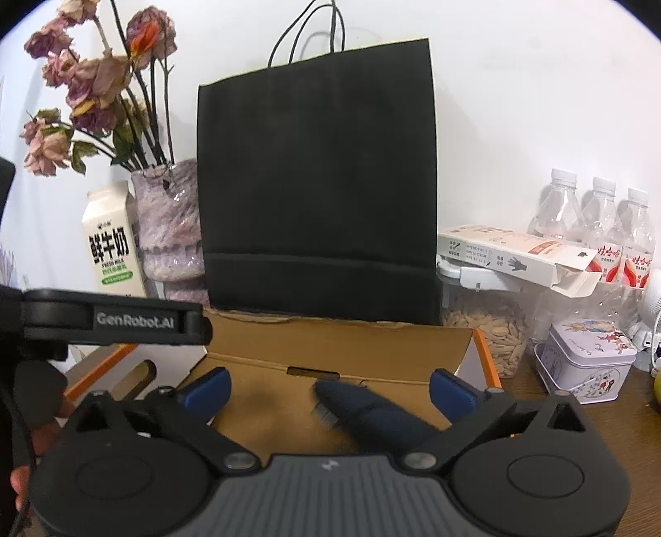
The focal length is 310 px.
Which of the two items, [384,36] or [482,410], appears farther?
[384,36]

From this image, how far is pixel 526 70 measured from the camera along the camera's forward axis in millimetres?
230

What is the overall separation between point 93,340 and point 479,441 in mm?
164

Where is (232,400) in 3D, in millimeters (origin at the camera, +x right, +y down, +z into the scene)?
(-100, 105, 289)

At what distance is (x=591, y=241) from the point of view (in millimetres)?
258

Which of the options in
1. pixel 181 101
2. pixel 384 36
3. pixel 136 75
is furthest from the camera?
pixel 181 101

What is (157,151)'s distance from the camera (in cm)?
28.5

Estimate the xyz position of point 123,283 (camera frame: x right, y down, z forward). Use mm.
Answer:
(-283, -19, 349)

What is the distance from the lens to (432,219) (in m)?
0.233

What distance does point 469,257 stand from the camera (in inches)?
9.94

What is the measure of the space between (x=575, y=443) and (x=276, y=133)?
0.978ft

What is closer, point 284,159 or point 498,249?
point 498,249

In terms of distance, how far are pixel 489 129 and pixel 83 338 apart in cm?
40.7

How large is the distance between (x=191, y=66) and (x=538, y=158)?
507 millimetres

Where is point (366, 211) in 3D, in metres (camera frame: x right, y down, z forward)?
(0.029, -0.073, 0.254)

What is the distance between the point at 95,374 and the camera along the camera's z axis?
0.208 m

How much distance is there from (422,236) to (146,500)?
0.811 ft

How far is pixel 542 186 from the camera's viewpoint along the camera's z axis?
28.6 centimetres

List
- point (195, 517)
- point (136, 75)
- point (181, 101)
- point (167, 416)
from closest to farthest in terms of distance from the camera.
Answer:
1. point (195, 517)
2. point (167, 416)
3. point (136, 75)
4. point (181, 101)

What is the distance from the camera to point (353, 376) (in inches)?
12.33

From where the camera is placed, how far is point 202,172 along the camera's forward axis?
11.49 inches

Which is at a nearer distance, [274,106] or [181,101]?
[274,106]

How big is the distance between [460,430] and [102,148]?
45.9 centimetres
